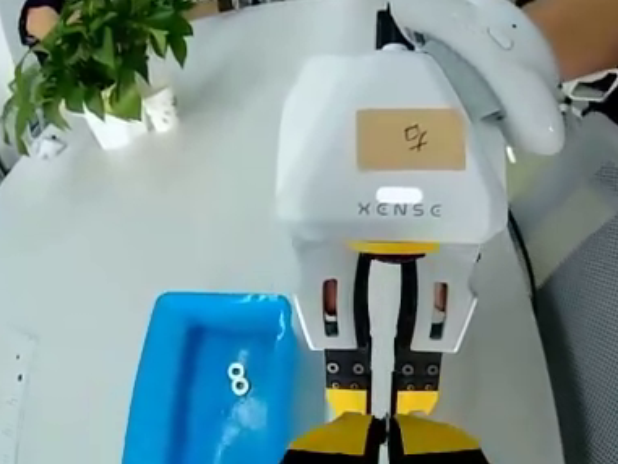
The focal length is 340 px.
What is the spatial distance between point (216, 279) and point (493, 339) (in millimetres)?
271

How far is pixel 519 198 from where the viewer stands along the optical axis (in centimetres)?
33.4

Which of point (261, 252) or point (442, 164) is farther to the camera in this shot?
point (261, 252)

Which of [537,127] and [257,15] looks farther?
[257,15]

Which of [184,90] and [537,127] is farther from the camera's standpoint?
[184,90]

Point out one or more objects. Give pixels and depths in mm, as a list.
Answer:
- single blue container [177, 442]: 232 mm

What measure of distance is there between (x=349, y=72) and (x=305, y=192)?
1.37 inches

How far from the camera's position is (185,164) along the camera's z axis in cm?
49.1

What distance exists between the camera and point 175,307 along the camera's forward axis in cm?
27.7

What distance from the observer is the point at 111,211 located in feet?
1.486

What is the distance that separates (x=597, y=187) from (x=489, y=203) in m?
0.288

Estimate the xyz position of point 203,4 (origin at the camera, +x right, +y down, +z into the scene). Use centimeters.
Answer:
(-102.4, -196.4, 241.0)

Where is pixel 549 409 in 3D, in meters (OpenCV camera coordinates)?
(0.187, 0.143, 0.197)

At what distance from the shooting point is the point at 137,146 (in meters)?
0.568

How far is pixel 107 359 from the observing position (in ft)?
0.973

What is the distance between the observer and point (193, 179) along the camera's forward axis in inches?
18.17

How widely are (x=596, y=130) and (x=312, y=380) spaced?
345mm

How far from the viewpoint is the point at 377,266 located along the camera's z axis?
322 mm
